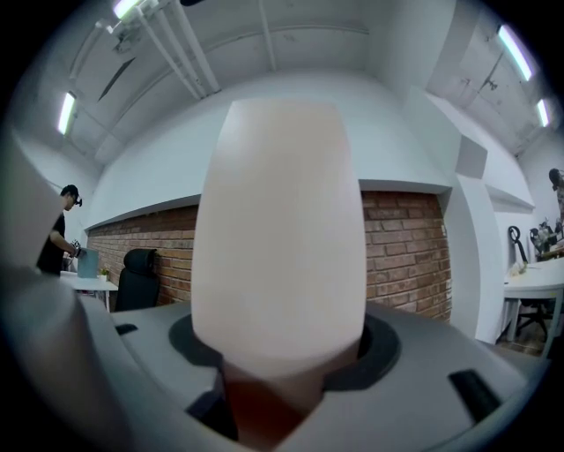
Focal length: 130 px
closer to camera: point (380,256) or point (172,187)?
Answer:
Point (380,256) is in front.
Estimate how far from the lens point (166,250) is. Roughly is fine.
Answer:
27 inches or so.
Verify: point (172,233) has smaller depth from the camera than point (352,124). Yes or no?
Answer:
no
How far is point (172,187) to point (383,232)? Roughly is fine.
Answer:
Straight line: 46 inches.
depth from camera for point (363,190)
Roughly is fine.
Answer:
About 22 inches from the camera.
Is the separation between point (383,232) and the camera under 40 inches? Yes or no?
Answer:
yes
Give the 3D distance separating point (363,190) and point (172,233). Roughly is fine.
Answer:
The distance is about 44 inches.
